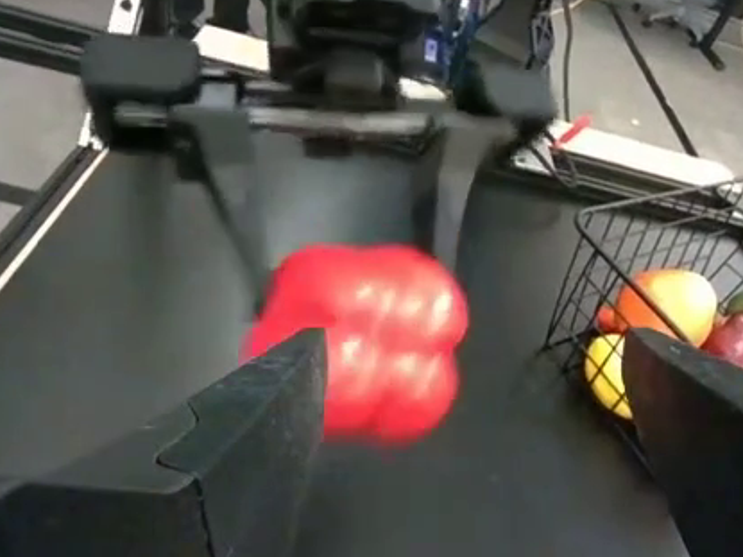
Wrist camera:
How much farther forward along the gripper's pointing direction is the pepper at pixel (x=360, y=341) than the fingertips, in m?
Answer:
~0.070 m.
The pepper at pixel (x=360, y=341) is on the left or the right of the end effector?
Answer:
Left.
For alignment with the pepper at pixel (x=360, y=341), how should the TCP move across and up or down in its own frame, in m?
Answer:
0.034 m left; 0.033 m down.
